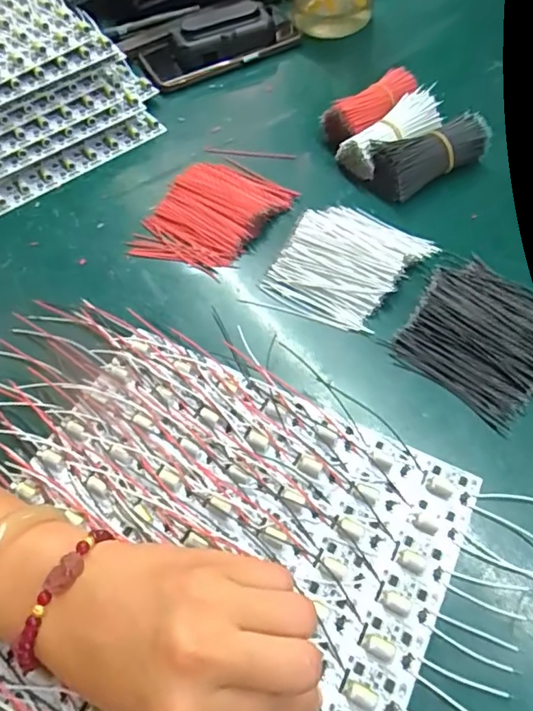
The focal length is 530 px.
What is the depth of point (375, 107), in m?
0.447
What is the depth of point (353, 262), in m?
0.374
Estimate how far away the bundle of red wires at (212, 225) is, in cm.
42.5
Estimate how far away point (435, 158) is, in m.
0.411
